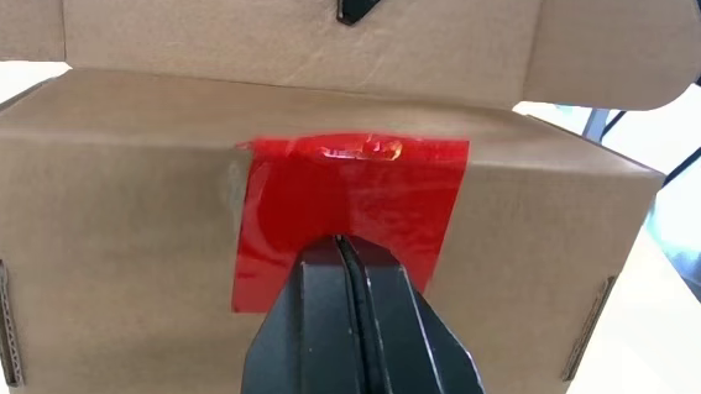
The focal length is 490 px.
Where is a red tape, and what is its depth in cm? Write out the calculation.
Position in the image: (343, 190)
Edges: (241, 223), (449, 223)
Span in pixels = 449 - 241 = 208 px
Actual span ≈ 4.4 cm
Depth = focal length * actual span / span in pixels = 490 * 4.4 / 208 = 10.4 cm
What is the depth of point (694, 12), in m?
0.158
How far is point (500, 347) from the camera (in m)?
0.122
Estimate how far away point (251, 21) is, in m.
0.152
